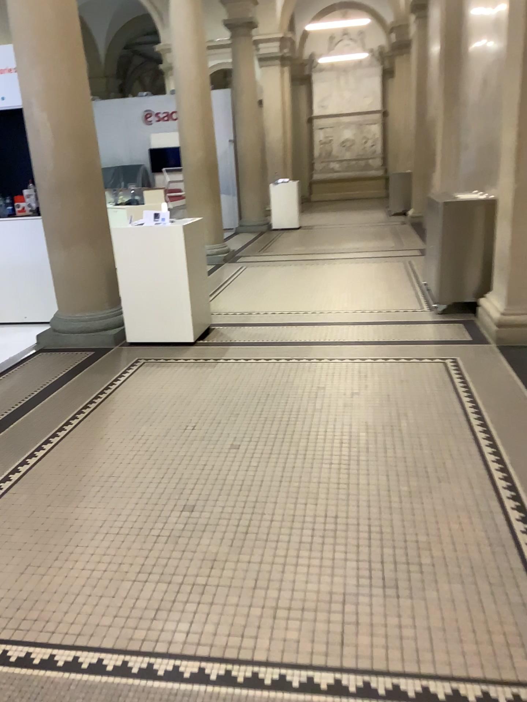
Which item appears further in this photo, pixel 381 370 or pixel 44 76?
pixel 44 76

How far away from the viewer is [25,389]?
4129 millimetres

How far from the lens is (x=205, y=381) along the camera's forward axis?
4078 millimetres

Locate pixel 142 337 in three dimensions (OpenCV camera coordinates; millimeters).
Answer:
(-1017, -51, 4941)

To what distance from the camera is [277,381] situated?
400cm

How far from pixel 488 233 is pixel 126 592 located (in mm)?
3966

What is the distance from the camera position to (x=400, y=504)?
248cm

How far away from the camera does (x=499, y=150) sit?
438 centimetres

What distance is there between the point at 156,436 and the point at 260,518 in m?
1.04

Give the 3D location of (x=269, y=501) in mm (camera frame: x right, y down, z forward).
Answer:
(30, 701, 2566)

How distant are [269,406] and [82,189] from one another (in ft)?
8.45

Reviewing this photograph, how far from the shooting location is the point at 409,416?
10.9 ft

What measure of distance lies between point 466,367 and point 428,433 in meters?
1.11

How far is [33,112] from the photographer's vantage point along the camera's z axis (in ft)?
14.9

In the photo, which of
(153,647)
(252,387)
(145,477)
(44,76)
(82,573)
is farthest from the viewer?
(44,76)

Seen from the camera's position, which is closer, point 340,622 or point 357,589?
point 340,622

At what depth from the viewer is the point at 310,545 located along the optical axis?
2.25 m

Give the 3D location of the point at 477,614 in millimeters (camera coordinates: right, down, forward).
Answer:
(690, 869, 1860)

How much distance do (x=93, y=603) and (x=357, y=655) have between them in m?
0.91

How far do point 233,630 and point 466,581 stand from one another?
32.3 inches

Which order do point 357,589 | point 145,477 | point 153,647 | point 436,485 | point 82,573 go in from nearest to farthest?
1. point 153,647
2. point 357,589
3. point 82,573
4. point 436,485
5. point 145,477

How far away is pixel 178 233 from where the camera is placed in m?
4.70

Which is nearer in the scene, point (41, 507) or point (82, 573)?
point (82, 573)
